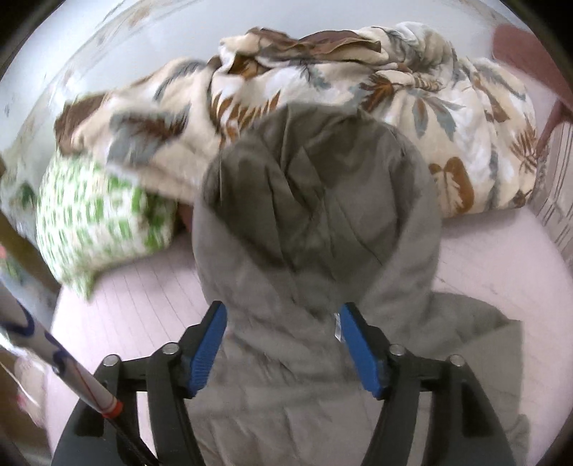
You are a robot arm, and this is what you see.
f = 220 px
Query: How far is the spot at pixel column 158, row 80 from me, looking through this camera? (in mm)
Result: It's roughly 286 mm from the lens.
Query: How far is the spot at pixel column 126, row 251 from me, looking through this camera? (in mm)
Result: It's roughly 279 mm from the lens.
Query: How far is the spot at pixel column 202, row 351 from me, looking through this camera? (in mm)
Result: It's roughly 74 mm from the lens.
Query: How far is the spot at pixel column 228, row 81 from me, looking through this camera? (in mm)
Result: It's roughly 271 mm from the lens.
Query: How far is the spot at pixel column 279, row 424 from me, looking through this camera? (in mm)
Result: It's roughly 173 mm from the lens.
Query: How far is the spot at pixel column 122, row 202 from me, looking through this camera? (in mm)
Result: It's roughly 240 mm from the lens.
